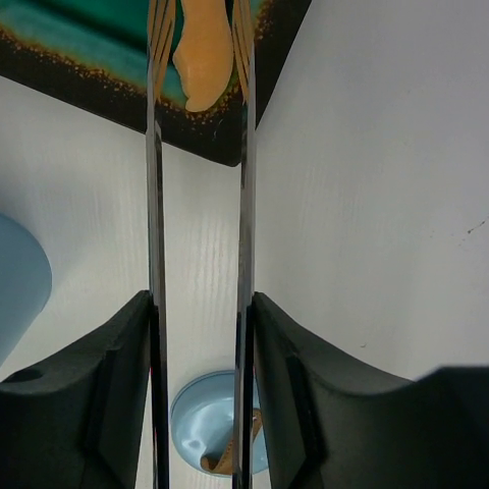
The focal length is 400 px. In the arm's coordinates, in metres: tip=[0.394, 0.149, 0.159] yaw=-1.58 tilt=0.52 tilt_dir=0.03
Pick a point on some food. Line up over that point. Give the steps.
Food: at (203, 58)
Spot straight below the gripper: (208, 205)
Offset right in the image ≈ -0.002 m
Offset up in the image ≈ 0.095 m
Image right, in the arm's axes = (cos(yaw), sin(yaw)) = (cos(-1.58), sin(-1.58)) = (-0.009, -1.000)
Image up, in the arm's axes = (-sin(yaw), cos(yaw)) = (1.000, -0.009)
Move = offset right · image right + offset up · image up = -0.002 · (-0.009, -1.000) + 0.095 · (1.000, -0.009) = (0.095, 0.001) m
Target = tip + move = (0.394, 0.149) + (0.095, 0.001) = (0.489, 0.150) m
Length of the move = √(0.095² + 0.001²) = 0.095 m
Lined up before the move (within 0.02 m)? 0.095 ≥ 0.02, so no
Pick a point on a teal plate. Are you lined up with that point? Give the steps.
Teal plate: at (73, 50)
Spot straight below the gripper: (208, 205)
Offset right in the image ≈ -0.080 m
Offset up in the image ≈ 0.102 m
Image right, in the arm's axes = (cos(yaw), sin(yaw)) = (cos(-1.58), sin(-1.58)) = (-0.009, -1.000)
Image up, in the arm's axes = (-sin(yaw), cos(yaw)) = (1.000, -0.009)
Move = offset right · image right + offset up · image up = -0.080 · (-0.009, -1.000) + 0.102 · (1.000, -0.009) = (0.103, 0.079) m
Target = tip + move = (0.394, 0.149) + (0.103, 0.079) = (0.497, 0.228) m
Length of the move = √(0.103² + 0.079²) = 0.130 m
Lined up (within 0.02 m)? 0.130 ≥ 0.02, so no
